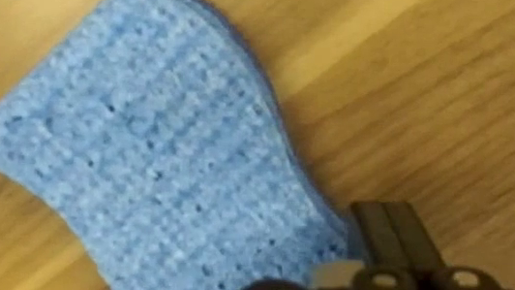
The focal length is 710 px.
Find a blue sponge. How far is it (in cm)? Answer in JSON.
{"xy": [134, 132], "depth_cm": 18.6}
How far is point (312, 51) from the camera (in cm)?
19.5
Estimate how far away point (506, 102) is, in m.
0.198
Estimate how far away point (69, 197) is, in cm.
19.0
